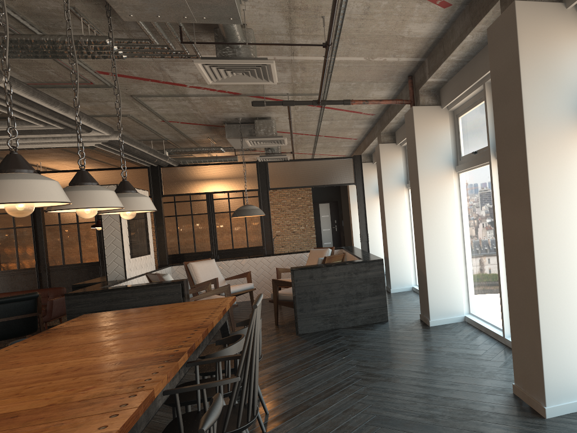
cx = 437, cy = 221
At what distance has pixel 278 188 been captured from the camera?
9736 mm

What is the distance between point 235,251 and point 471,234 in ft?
22.7

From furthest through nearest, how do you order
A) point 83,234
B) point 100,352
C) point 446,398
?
point 83,234, point 446,398, point 100,352

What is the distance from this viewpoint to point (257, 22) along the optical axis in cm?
396

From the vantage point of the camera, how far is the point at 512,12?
3.00 meters

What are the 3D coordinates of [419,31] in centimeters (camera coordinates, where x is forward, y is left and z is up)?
(446, 17, 180)

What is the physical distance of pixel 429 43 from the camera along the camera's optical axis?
4.78m

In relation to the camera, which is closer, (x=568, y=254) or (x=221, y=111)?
(x=568, y=254)

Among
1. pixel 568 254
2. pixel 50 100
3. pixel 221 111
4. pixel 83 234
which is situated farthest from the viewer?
pixel 83 234

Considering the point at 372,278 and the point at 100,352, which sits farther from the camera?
the point at 372,278

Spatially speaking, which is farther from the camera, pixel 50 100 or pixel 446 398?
pixel 50 100

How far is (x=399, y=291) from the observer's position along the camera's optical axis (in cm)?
842

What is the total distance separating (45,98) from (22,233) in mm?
6961

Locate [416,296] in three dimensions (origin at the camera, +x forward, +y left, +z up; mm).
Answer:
(7790, 336, -1256)

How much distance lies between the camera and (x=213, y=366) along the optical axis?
3187 mm

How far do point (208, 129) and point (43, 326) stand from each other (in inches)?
145

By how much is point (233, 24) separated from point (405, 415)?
3106mm

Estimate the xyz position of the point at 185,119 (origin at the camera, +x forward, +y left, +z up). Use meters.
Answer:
(7.11, 3.83, 1.55)

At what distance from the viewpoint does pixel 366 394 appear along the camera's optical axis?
3.67m

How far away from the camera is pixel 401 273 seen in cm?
844

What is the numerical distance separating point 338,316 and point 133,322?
114 inches

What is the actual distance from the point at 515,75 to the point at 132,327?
300cm

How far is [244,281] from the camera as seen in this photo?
8868mm
